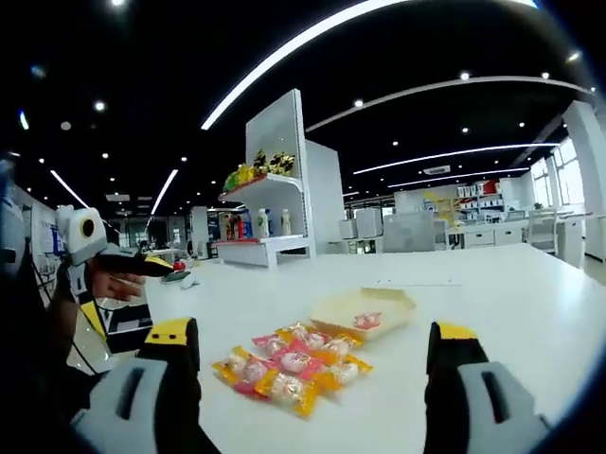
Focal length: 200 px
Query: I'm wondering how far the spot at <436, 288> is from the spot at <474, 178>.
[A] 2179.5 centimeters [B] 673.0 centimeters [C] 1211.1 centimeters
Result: B
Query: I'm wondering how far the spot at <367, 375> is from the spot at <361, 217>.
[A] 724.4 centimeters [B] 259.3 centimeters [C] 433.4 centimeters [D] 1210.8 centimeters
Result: B
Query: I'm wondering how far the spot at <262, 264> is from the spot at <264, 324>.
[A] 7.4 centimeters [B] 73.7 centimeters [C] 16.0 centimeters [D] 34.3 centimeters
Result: B
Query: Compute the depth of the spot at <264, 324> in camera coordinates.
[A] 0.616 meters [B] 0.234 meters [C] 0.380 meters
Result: C
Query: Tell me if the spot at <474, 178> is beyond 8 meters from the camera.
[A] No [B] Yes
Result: A
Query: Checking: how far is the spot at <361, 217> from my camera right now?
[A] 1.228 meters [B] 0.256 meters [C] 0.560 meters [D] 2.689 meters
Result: D
